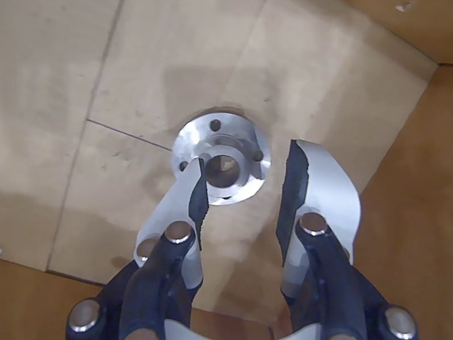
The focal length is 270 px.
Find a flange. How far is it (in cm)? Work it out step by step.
Pixel: (233, 147)
Endpoints: (185, 125), (260, 187)
Size in pixels = √((260 - 185)² + (187 - 125)²) = 97 px
True size ≈ 5.6 cm
Distance from the camera = focal length × true size / size in pixels = 270 × 5.6 / 97 = 15.6 cm
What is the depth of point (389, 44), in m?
0.148
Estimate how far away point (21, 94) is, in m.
0.135
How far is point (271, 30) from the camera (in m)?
0.139
